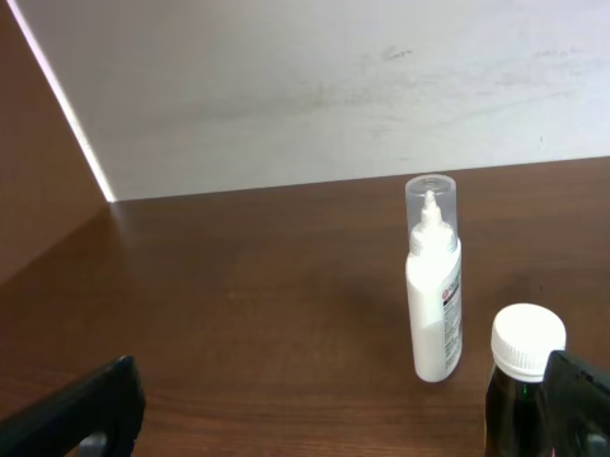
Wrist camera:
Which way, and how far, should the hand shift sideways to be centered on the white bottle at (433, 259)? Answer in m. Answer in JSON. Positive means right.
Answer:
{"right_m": 0.053}
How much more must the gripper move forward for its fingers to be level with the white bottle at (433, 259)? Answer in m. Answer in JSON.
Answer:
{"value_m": 0.142}
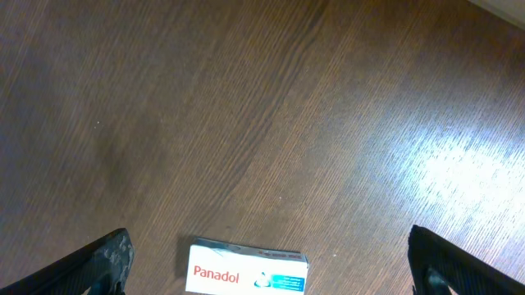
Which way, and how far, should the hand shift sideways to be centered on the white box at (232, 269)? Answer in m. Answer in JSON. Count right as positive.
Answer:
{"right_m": -0.029}
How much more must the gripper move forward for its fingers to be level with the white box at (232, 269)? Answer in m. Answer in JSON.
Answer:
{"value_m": 0.120}
